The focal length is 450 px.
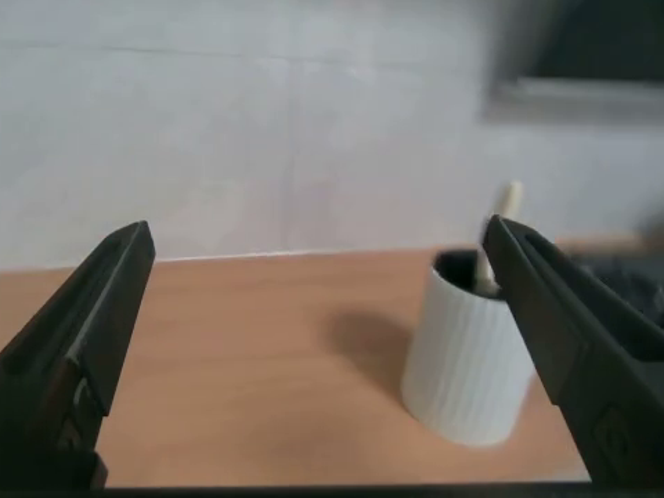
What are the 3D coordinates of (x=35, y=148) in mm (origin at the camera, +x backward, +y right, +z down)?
(-672, -474, -161)

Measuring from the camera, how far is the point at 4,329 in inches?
22.41

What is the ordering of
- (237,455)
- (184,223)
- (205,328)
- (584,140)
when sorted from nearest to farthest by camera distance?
(237,455), (205,328), (184,223), (584,140)

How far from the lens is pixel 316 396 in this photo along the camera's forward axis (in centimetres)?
55.1

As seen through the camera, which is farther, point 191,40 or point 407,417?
point 191,40

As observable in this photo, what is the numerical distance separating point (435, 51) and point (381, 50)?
4.22 inches

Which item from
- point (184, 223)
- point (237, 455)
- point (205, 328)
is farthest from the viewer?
point (184, 223)

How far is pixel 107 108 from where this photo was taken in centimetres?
68.6

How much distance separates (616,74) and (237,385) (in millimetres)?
850

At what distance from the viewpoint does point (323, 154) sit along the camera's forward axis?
85.5 cm

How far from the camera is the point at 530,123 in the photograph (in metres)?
0.989

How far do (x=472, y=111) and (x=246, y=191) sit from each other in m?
0.476

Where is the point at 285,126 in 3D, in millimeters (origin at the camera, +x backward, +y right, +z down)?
(-805, -85, -219)

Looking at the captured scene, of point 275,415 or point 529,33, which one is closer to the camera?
point 275,415

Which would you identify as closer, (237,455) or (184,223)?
(237,455)

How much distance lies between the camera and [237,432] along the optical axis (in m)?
0.482

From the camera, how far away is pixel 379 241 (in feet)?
3.269

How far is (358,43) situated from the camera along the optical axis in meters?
0.785

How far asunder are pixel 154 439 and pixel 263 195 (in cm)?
50.2

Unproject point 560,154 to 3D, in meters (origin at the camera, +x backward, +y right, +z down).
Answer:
(-1.061, 0.509, -0.213)

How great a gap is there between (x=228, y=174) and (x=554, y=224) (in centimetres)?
81.4

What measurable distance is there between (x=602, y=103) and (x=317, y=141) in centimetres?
65.2

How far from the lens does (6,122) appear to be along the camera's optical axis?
25.33 inches
